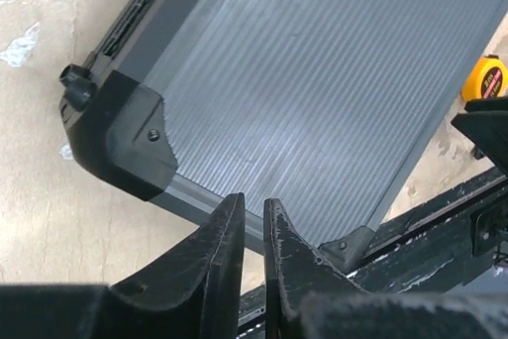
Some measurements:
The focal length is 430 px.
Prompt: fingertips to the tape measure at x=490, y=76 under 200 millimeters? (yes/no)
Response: no

